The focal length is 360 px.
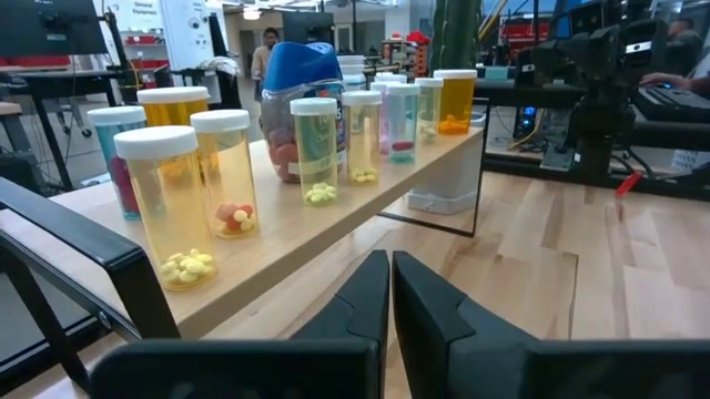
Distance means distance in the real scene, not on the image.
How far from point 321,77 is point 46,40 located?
320.6 centimetres

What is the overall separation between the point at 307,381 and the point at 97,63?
11.882 feet

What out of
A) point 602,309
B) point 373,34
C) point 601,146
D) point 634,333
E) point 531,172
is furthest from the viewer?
point 373,34

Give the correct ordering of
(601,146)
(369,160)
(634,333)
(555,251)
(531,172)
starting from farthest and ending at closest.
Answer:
(531,172)
(601,146)
(555,251)
(634,333)
(369,160)

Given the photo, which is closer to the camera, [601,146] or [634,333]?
[634,333]

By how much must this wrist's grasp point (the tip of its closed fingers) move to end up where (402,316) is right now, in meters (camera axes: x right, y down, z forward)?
(0.000, 0.008, -0.023)

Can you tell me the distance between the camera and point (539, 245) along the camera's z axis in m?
0.482

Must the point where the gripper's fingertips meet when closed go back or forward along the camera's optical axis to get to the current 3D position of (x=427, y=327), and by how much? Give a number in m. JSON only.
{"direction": "back", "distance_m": 0.042}

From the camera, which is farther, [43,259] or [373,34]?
[373,34]

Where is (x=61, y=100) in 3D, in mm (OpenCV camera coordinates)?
(-2292, -794, 2746)

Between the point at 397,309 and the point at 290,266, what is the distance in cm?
10.2

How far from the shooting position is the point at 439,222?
19.53 inches

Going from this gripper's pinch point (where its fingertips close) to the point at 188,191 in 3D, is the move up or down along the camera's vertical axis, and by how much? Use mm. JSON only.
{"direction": "up", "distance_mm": 24}

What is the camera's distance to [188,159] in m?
0.137

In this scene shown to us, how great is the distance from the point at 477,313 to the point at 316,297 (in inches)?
12.67

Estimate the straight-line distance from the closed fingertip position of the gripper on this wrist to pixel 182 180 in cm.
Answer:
8.8

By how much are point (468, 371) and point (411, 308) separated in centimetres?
2.9

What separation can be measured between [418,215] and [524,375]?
471mm

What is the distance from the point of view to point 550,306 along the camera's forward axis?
370 mm

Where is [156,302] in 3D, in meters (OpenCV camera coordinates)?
(-0.067, 0.033, 0.118)

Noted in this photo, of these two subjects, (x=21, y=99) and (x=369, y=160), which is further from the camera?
(x=21, y=99)

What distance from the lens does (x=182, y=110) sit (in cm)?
24.4

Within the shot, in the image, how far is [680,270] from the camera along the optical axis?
42.0 centimetres

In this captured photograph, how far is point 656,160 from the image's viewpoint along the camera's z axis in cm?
68.8

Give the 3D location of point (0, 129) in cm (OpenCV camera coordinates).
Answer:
(-220.4, -45.5, 219.6)

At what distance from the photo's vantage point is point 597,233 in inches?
20.03

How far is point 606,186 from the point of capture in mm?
668
